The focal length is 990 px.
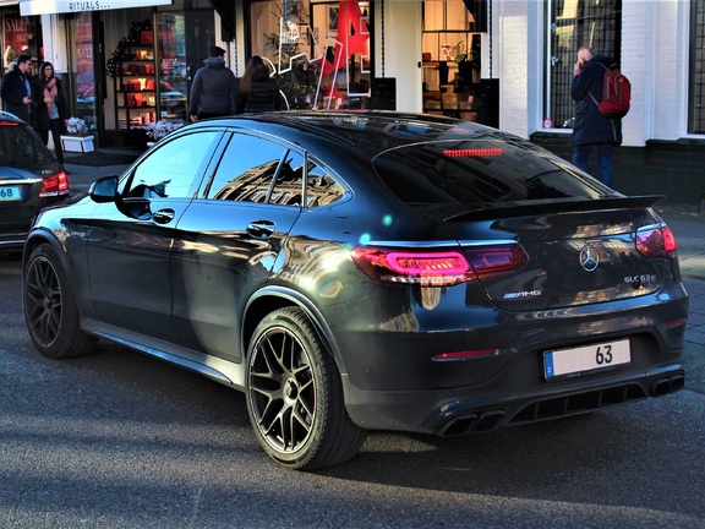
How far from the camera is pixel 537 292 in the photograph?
4.26 m

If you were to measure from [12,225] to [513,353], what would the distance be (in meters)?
6.73

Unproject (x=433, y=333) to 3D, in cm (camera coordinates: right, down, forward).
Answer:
(33, 28, 409)

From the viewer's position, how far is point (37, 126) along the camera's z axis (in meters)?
17.2

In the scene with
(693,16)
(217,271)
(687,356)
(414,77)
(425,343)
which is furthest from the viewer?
(414,77)

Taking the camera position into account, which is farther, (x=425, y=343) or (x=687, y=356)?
(x=687, y=356)

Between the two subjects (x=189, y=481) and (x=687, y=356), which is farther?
(x=687, y=356)

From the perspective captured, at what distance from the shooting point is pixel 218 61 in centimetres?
1399

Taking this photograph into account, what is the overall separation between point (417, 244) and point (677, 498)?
1.60m

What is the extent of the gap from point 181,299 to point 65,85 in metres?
17.3

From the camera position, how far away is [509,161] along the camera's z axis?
5.02m

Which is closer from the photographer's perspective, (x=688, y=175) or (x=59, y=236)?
(x=59, y=236)

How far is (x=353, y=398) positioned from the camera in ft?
14.1

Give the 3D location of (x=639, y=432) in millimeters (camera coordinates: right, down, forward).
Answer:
(1504, 882, 5217)

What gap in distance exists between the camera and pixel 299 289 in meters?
4.51

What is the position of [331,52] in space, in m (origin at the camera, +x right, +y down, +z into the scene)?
(-0.35, -3.44, 16.11)

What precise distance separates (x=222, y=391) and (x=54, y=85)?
13444 mm

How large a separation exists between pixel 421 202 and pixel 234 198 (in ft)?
3.98

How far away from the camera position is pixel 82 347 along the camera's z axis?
21.7ft

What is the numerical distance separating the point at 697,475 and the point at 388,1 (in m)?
11.5

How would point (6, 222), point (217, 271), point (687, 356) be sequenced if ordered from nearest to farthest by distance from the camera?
point (217, 271)
point (687, 356)
point (6, 222)

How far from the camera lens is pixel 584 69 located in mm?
11268

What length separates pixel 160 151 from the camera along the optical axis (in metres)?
6.06
